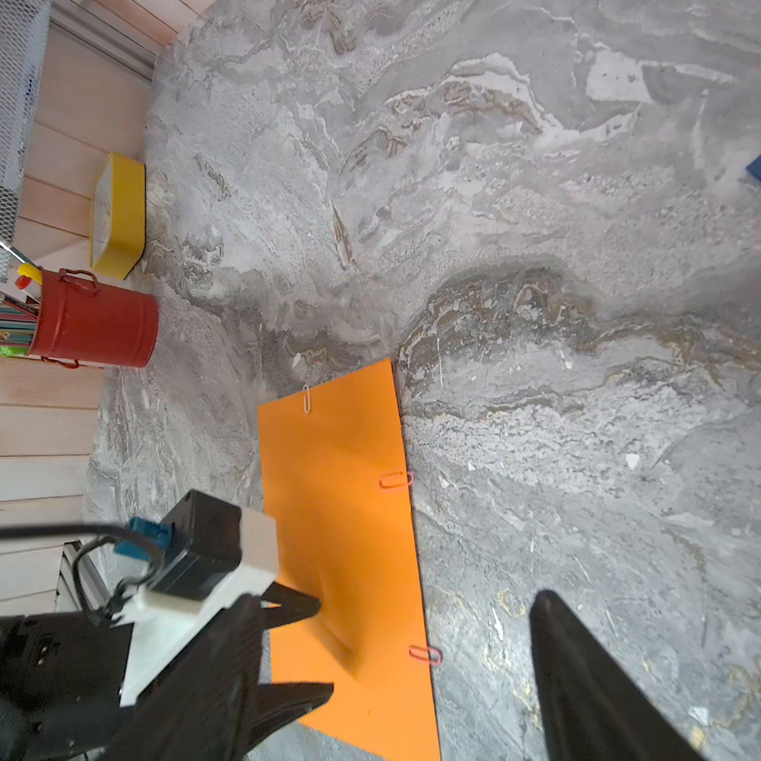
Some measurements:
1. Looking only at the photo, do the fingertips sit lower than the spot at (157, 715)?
no
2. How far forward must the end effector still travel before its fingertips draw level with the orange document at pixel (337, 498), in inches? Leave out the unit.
6.5
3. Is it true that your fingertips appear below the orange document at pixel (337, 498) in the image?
yes
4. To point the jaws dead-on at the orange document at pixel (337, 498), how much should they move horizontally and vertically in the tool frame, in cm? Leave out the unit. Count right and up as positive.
(-4.5, -11.4)
